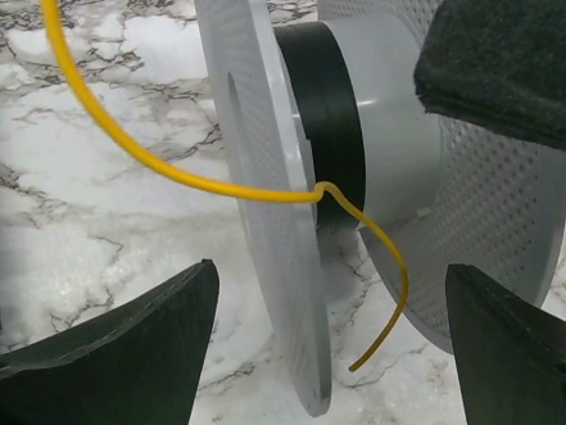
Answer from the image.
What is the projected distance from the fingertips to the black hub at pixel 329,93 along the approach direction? ~50 millimetres
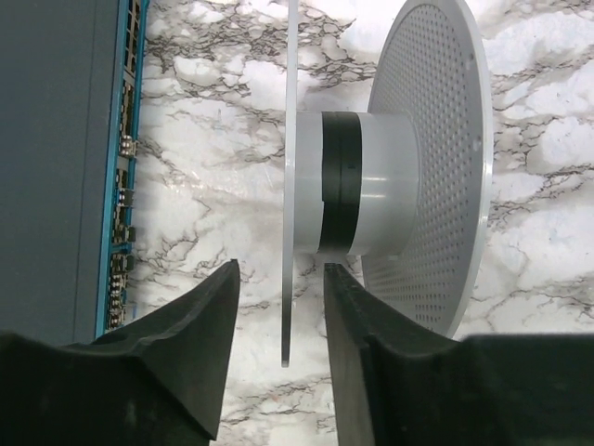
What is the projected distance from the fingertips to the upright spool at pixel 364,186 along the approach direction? ~45 millimetres
